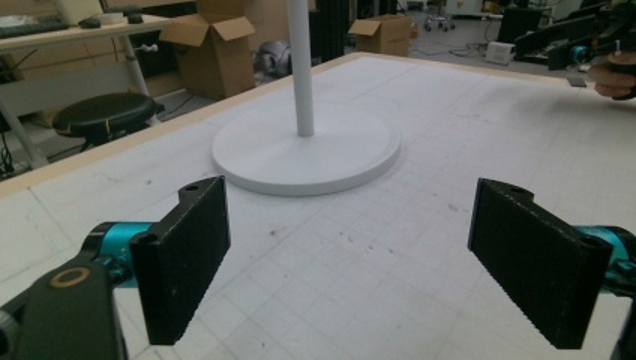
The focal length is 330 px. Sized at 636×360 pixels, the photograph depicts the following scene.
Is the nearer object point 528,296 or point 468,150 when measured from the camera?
point 528,296

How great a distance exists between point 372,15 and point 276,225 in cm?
382.1

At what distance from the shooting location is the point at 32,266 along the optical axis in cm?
23.2

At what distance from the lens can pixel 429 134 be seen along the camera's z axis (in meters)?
0.38

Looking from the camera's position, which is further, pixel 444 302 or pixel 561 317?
pixel 444 302

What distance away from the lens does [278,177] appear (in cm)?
29.4

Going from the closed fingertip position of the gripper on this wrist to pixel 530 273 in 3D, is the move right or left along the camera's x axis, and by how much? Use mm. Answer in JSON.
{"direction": "right", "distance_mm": 41}

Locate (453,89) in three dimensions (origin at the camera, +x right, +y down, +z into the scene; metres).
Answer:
(0.210, -0.141, 0.503)

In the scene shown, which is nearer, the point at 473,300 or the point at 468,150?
the point at 473,300

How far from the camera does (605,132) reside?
14.13 inches

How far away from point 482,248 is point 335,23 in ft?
10.21

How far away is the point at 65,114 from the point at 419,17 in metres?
4.67

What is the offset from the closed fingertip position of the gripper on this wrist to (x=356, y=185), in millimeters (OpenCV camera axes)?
(25, -3, 182)

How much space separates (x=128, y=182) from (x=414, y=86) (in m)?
0.42

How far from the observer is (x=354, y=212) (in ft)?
0.87

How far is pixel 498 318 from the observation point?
18.2 centimetres

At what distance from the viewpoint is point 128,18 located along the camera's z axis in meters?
1.35

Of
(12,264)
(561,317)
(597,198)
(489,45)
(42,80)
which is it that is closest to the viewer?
(561,317)

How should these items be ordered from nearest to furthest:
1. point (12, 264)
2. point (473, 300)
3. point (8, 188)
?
point (473, 300)
point (12, 264)
point (8, 188)

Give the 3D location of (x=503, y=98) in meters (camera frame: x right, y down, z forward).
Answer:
(0.264, -0.117, 0.461)

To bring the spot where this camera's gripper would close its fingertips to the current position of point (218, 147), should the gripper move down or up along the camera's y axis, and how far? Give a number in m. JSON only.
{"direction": "up", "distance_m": 0.042}

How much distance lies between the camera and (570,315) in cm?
6.6

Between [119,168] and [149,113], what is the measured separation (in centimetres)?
86.5

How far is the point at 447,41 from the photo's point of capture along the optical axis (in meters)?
3.55

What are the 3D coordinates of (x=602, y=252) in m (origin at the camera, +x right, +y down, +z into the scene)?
(0.054, 0.014, 0.061)

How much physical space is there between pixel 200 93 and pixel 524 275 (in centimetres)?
263.0

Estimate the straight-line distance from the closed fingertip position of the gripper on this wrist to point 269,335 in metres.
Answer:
0.11
